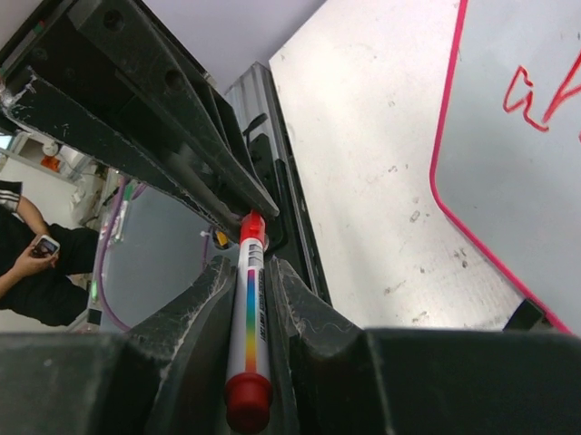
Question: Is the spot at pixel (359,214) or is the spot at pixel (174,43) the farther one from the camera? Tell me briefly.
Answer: Probably the spot at pixel (359,214).

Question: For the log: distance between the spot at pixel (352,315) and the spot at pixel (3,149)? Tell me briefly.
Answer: Approximately 3317 mm.

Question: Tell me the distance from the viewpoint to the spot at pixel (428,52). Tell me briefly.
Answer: About 432 mm.

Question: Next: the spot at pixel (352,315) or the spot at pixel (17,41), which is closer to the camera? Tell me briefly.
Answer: The spot at pixel (17,41).

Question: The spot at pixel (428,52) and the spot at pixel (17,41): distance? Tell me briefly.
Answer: I get 398 mm.

